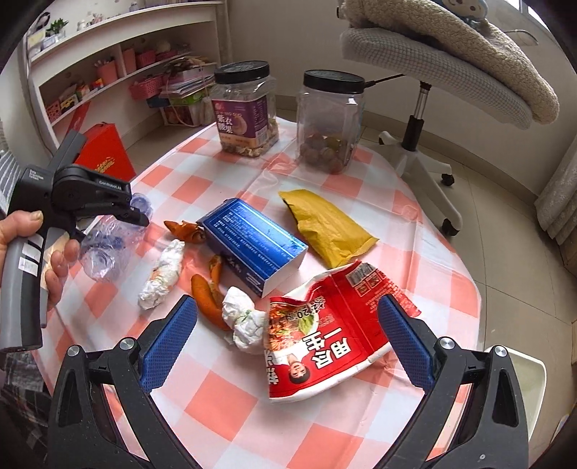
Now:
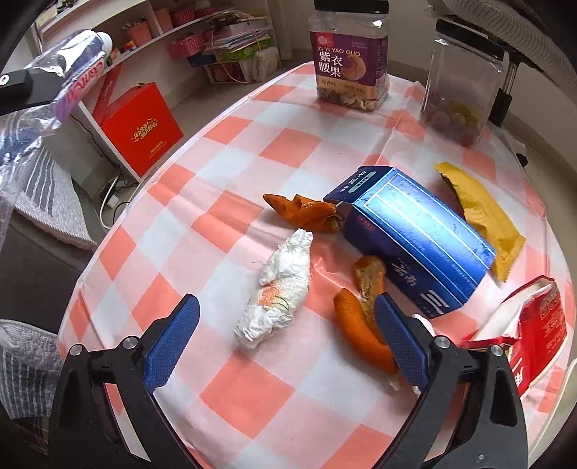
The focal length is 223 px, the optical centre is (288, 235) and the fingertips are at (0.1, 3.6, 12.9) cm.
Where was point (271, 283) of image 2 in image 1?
[157, 268]
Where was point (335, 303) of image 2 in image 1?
[191, 282]
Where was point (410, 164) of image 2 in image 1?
[270, 194]
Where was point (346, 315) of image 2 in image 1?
[195, 289]
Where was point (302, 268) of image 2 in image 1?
[174, 260]
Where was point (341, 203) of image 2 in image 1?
[200, 224]
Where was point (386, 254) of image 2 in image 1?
[224, 254]
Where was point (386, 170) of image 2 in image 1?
[232, 201]
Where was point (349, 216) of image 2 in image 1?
[204, 232]
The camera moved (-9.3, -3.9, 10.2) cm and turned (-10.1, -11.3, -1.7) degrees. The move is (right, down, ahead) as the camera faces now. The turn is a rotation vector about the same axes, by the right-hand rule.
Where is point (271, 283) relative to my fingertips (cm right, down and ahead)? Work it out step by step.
Same point in image 1: (157, 268)
Lens distortion: too large to triangulate
Depth: about 14.6 cm
Right of the camera = (x - centre x) * depth / focal length = (271 - 288) * 14.6 / 223 = -1.1 cm
Down from the camera = (y - centre y) * depth / focal length = (283 - 235) * 14.6 / 223 = 3.1 cm
From the fingertips = (right, down, depth) - fingertips = (-1.1, 3.1, 14.6) - (0.1, 3.6, 12.9) = (-1.2, -0.5, 1.7) cm
Between the fingers? no
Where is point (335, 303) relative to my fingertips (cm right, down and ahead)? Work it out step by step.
Same point in image 1: (191, 282)
Lens distortion: too large to triangulate
Depth: about 14.4 cm
Right of the camera: about 3.2 cm
Down from the camera: about 4.6 cm
From the fingertips = (right, down, depth) - fingertips = (3.2, 4.6, 14.4) - (0.1, 3.6, 12.9) = (3.1, 1.0, 1.5) cm
Between the fingers? maybe
